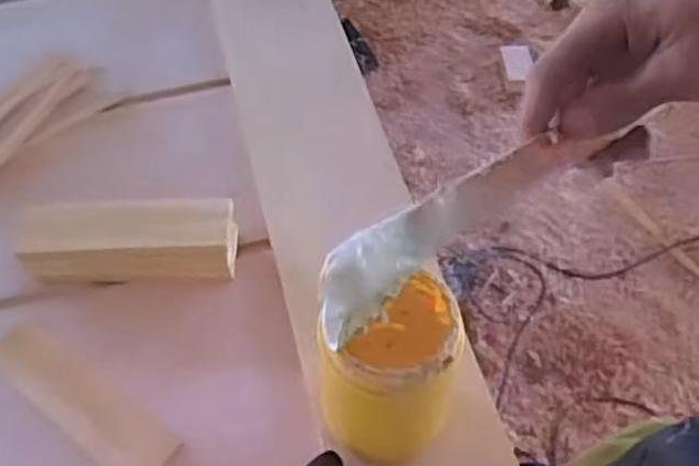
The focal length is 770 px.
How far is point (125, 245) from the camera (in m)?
0.655
